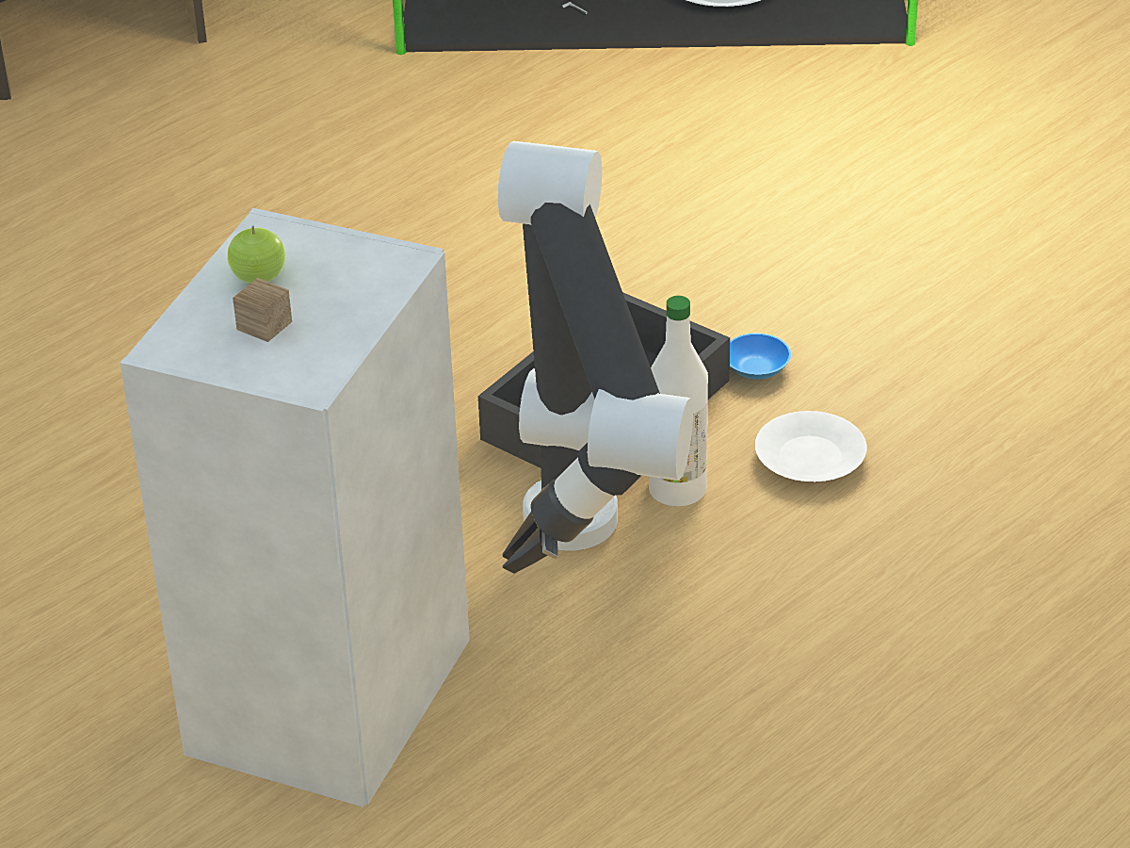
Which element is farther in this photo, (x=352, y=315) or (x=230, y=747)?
(x=230, y=747)

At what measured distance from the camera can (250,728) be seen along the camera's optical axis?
3073mm

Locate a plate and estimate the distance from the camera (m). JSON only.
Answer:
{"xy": [811, 446], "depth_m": 3.562}

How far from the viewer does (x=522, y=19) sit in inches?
174.41

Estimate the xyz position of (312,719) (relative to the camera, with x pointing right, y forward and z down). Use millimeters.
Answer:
(-286, 3019, 334)

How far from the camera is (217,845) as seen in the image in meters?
3.040

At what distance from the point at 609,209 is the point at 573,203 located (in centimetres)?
98.4

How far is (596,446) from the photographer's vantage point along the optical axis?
2.969m

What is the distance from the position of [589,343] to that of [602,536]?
477mm

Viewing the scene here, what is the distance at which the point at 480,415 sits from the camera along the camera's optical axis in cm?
356.8

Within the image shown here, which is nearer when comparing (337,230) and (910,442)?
(337,230)

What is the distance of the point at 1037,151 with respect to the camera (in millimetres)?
4109

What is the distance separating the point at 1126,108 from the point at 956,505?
1.017m

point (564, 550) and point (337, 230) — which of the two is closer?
point (337, 230)

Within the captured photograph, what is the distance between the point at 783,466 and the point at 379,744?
2.444 feet

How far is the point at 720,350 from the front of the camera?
142.84 inches

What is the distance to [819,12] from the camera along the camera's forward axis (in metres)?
4.423

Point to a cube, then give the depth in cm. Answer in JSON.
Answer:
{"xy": [262, 309], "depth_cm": 278.1}

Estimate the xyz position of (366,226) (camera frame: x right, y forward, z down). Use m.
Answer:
(-0.297, 3.995, -0.295)
